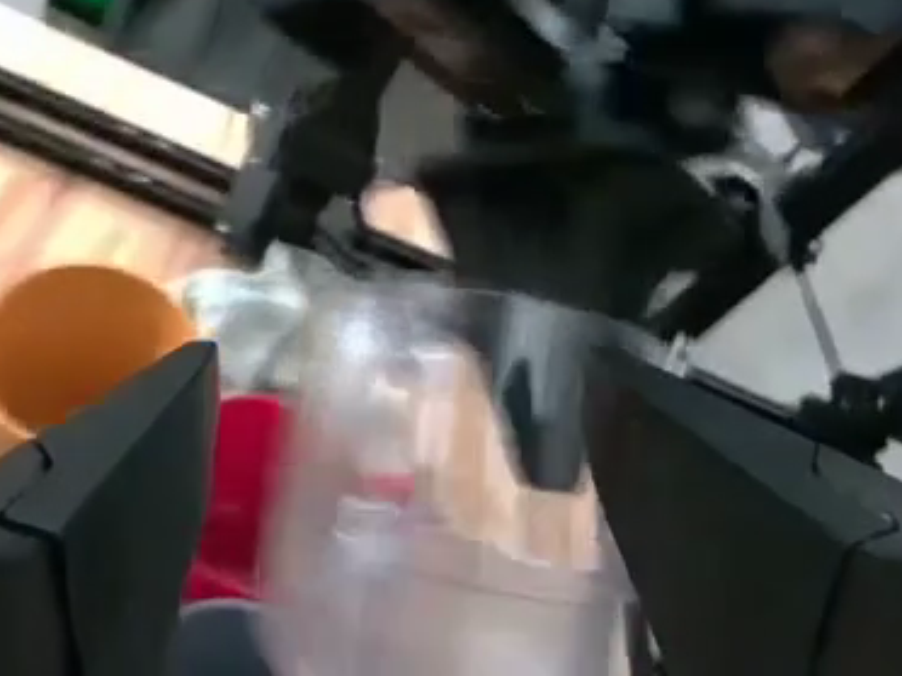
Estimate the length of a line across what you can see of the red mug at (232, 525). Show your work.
Actual span ~ 8.4 cm
Edge pixels: (220, 598), (255, 395)
Span in the image = sqrt((255 - 220)**2 + (598 - 395)**2) = 206 px
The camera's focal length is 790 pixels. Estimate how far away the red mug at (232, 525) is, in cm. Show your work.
Distance = focal length * actual span / span in the image = 790 * 8.4 / 206 = 32.2 cm
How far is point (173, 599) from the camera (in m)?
0.084
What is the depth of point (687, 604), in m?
0.080
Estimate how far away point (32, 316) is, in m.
0.300
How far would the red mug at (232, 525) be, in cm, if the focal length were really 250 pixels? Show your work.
Distance = focal length * actual span / span in the image = 250 * 8.4 / 206 = 10.2 cm
